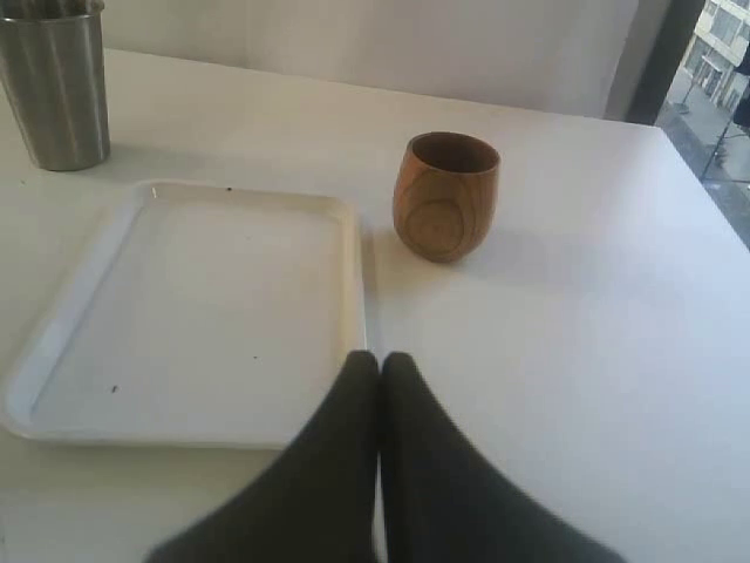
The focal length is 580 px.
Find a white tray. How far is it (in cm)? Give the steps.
Pixel: (204, 323)
Opposite edges: (49, 310), (362, 318)
Apparent size = √((362 − 49)² + (318 − 310)²) = 313 px
Real size ≈ 18.4 cm
Depth = focal length × real size / apparent size = 580 × 18.4 / 313 = 34.1 cm
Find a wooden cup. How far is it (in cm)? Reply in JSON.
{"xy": [447, 184], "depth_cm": 39.2}
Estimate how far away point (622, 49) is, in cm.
69.1
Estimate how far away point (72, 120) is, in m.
0.455
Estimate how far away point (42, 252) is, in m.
0.394
